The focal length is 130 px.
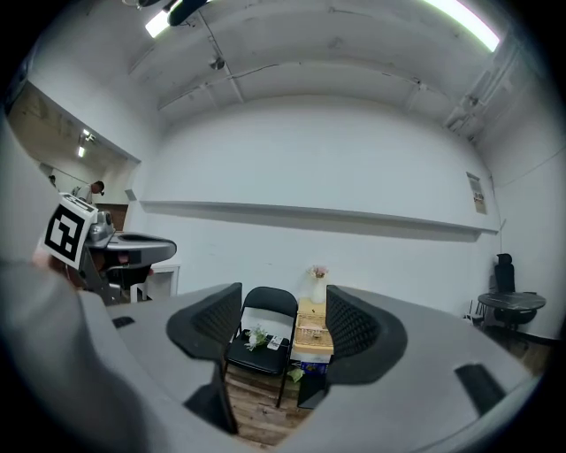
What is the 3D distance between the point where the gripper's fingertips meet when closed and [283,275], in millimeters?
1099

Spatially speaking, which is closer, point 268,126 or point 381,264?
point 381,264

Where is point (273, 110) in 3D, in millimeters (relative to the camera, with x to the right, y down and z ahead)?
(-111, -1445, 1419)

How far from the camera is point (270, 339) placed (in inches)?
33.01

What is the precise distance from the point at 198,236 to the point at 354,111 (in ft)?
7.820

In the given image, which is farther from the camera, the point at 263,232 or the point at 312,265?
the point at 263,232

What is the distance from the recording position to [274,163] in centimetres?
121.3

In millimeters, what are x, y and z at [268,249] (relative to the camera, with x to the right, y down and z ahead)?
(-128, 252, 1199)

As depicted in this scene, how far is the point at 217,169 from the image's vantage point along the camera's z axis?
1.319m

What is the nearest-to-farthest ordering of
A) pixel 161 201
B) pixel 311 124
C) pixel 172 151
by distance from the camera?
pixel 311 124, pixel 161 201, pixel 172 151

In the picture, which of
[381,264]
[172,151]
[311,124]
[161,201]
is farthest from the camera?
[172,151]

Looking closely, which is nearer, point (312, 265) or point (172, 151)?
point (312, 265)

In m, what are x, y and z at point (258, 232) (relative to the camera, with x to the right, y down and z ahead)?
(-0.225, 0.094, 1.255)

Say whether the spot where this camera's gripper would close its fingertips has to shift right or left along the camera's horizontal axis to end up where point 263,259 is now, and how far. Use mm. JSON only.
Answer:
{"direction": "left", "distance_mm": 161}

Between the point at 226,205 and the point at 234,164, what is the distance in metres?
0.447

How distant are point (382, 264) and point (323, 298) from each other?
0.619m

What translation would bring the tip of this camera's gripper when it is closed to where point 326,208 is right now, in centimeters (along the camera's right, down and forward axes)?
(36.2, -16.6, 92.8)

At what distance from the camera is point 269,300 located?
101.6 centimetres

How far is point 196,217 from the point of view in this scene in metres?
1.423

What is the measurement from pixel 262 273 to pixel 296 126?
1578mm

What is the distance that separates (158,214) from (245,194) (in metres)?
1.566

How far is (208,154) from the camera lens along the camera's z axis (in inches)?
55.68

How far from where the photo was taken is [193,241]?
135.7cm

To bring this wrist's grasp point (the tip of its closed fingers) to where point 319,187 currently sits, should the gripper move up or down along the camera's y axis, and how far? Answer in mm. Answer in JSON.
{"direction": "up", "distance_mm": 351}

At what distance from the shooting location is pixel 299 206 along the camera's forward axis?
1073mm

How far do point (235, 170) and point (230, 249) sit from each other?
797 mm

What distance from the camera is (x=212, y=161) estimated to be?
136.8 cm
